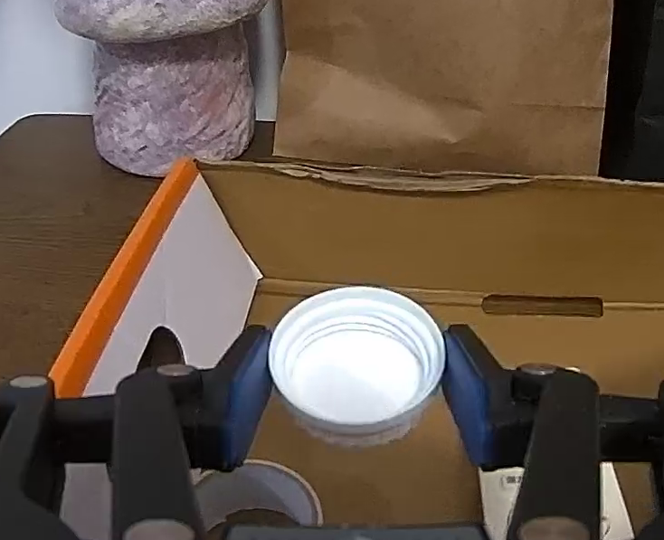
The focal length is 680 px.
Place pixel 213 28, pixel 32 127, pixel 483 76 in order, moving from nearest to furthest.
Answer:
pixel 213 28, pixel 483 76, pixel 32 127

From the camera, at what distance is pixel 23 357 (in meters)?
0.283

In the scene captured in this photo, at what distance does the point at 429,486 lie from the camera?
235 millimetres

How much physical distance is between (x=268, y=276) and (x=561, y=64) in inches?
8.29

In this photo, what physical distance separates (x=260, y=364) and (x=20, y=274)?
0.811ft

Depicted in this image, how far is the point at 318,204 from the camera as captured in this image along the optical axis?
0.960 feet

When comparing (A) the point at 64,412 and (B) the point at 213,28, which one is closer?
(A) the point at 64,412

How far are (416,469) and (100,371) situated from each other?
4.65 inches

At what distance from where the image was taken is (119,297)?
0.696ft

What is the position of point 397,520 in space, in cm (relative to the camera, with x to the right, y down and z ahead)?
(2.2, 8.8, 22.4)

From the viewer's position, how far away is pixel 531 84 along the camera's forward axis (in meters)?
0.375

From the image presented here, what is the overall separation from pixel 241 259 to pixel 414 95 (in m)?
0.164

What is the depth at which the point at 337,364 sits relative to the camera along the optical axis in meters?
0.142

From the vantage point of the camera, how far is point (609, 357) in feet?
0.927

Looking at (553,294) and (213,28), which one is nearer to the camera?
(553,294)

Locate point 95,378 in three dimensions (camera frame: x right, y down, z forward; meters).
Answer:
(-0.070, 0.033, 0.190)

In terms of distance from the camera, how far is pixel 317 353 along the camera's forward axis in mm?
143

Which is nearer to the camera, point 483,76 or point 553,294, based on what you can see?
point 553,294

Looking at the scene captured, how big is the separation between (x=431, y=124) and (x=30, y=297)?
0.821 feet

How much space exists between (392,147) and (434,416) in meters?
0.198

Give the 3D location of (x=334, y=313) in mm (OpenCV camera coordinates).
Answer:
(0, 9, 146)

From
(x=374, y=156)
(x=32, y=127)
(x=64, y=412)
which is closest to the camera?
(x=64, y=412)

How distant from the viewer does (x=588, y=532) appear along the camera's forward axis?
2.48 inches
